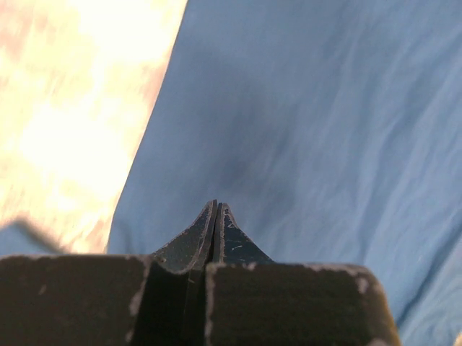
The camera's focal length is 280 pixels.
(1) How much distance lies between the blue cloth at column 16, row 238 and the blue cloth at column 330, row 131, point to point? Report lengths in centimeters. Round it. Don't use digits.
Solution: twenty-five centimetres
